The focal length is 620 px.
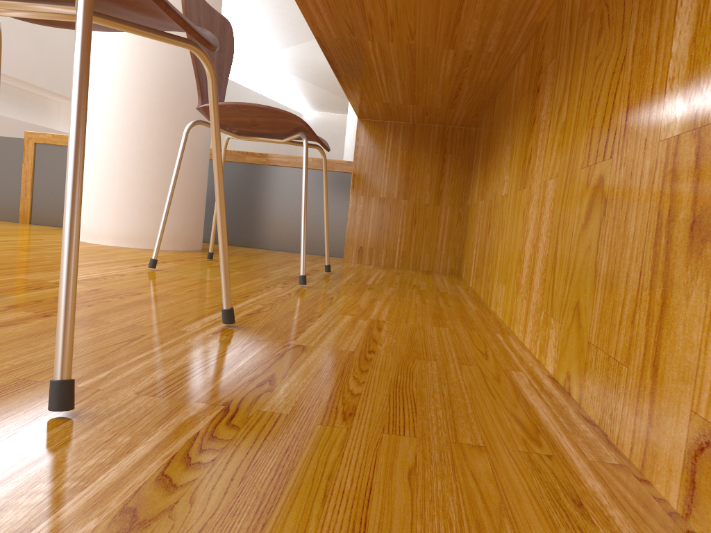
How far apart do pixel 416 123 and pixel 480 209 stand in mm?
629

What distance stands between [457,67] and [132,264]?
3.05 feet

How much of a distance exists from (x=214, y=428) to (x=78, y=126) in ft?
0.82

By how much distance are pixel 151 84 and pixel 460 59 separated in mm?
1083

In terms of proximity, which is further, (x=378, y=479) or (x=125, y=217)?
(x=125, y=217)

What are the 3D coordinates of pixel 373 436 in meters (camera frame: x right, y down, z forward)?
(0.01, 0.13, 0.48)

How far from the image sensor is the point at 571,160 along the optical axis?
777 millimetres

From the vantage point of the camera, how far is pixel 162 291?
1120 millimetres

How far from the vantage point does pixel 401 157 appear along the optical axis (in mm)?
2334

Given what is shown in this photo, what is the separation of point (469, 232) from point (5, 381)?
1.76 m

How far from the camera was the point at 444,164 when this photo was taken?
7.61ft

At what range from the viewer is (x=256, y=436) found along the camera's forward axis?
0.45 metres

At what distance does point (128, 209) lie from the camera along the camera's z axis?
6.61 feet

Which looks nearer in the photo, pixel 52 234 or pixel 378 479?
pixel 378 479

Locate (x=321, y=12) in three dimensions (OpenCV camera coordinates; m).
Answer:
(-0.06, -0.48, 1.17)

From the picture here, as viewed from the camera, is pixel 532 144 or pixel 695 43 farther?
pixel 532 144

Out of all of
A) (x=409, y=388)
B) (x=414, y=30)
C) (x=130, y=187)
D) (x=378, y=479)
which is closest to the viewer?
(x=378, y=479)

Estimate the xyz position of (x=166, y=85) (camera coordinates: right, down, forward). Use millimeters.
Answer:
(-616, -593, 2012)

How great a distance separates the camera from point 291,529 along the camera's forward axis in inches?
12.8

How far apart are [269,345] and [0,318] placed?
1.10ft

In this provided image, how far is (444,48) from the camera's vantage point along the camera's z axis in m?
1.33

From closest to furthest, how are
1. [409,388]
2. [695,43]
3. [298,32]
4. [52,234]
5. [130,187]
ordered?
[695,43], [409,388], [130,187], [52,234], [298,32]

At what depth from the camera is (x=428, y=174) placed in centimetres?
233
